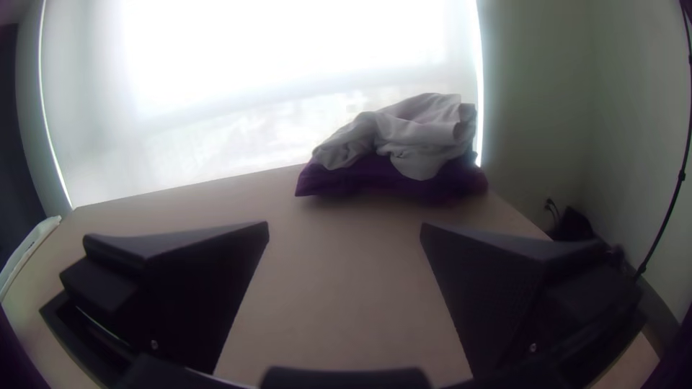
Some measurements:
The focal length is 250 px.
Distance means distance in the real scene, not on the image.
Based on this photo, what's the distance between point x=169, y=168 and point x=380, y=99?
78.3 cm.
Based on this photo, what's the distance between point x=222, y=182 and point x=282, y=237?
28.9 cm.
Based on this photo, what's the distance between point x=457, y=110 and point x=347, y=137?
17.1 cm.
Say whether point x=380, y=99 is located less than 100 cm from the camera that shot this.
Yes.
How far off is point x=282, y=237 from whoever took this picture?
31.5 cm.
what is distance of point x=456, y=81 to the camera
71.8 cm.
